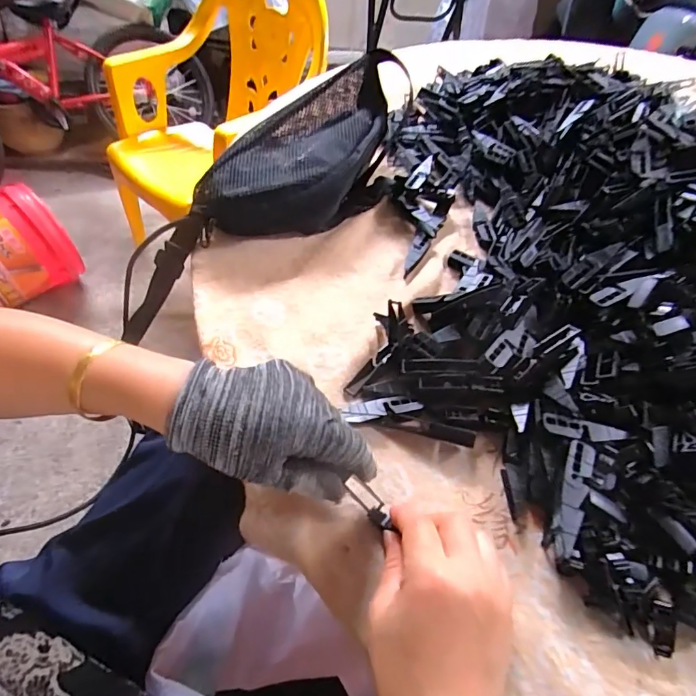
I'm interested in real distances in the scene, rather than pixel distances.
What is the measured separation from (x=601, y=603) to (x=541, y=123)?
1.734 feet

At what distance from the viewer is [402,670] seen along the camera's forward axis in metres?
0.214

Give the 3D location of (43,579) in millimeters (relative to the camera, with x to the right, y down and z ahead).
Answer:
(-262, 199, 371)

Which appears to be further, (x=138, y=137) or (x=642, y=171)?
(x=138, y=137)

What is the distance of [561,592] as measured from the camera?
28.8cm

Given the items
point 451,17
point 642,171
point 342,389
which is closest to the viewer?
point 342,389

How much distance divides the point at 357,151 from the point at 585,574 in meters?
0.411

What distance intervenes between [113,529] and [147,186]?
3.380ft

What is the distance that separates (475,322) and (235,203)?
0.243 meters

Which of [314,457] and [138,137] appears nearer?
[314,457]

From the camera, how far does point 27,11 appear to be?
1.444 meters

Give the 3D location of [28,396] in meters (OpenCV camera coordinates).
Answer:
(-0.213, 0.032, 0.290)

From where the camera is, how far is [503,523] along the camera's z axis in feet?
1.026

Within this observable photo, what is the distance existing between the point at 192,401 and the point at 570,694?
26.8cm

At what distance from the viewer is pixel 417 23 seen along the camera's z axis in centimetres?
214.8

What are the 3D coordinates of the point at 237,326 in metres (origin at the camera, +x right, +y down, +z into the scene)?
(-0.097, -0.019, 0.392)

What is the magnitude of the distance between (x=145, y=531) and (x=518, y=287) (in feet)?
1.243

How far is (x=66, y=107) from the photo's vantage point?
60.81 inches

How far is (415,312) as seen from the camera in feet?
1.367

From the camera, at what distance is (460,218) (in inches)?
20.45

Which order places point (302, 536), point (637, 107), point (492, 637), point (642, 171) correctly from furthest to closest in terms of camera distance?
point (637, 107), point (642, 171), point (302, 536), point (492, 637)

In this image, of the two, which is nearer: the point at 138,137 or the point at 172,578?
the point at 172,578

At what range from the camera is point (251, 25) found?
4.080ft
